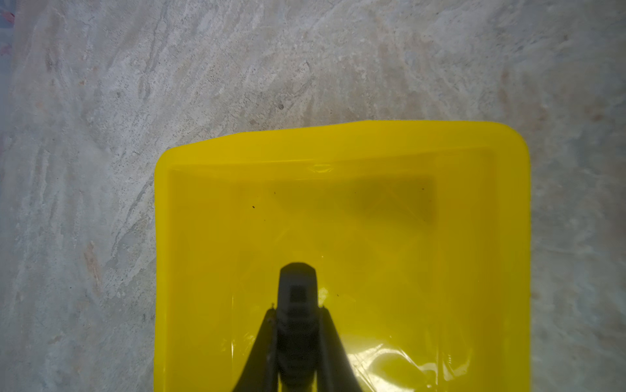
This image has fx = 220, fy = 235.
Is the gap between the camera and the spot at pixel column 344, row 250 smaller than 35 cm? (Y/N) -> Y
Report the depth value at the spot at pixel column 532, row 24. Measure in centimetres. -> 14.4 cm
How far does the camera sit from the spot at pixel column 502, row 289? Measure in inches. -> 3.3 in
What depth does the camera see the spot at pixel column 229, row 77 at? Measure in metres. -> 0.209 m
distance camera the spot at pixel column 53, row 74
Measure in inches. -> 11.3 in
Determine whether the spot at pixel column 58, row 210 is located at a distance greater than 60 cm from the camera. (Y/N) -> N
